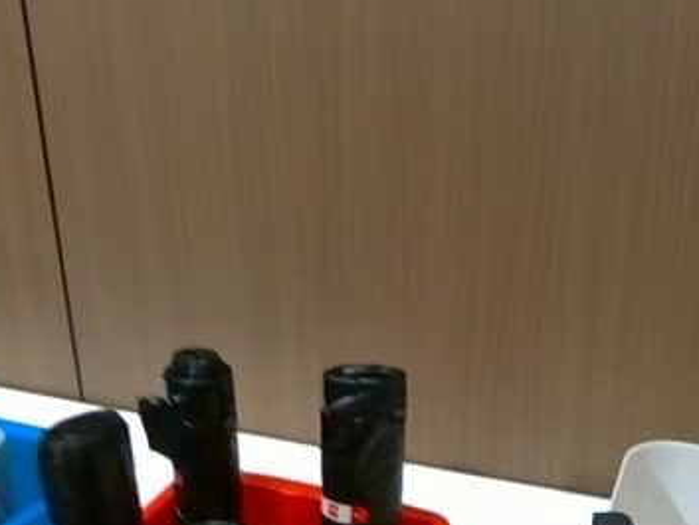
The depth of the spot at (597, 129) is 51.0 centimetres.
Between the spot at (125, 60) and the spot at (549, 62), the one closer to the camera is the spot at (549, 62).
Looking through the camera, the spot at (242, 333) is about 66.5 centimetres away.
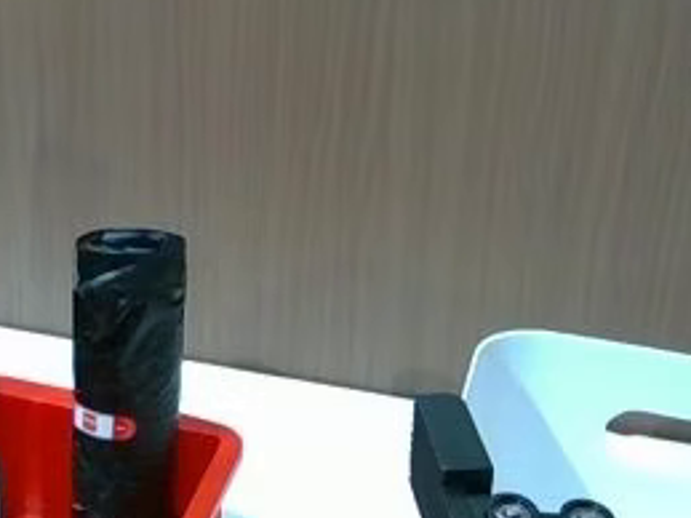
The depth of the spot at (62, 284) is 65.7 centimetres.
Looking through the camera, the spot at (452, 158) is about 58.2 centimetres away.
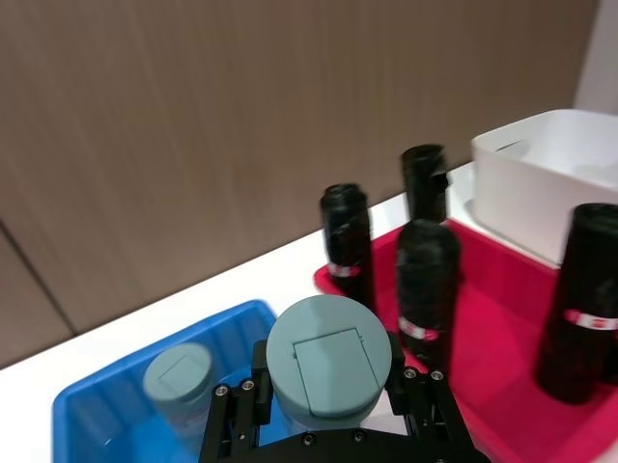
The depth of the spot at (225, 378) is 35.5 centimetres.
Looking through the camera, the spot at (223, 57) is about 40.1 centimetres away.
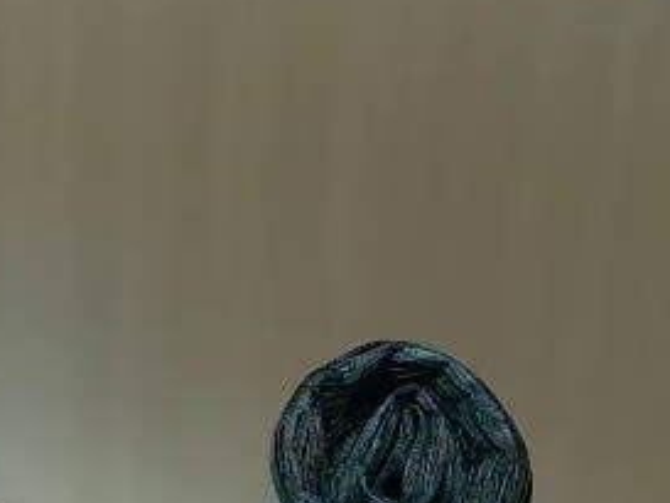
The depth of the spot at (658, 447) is 46.3 centimetres.
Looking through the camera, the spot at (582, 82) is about 42.7 centimetres away.
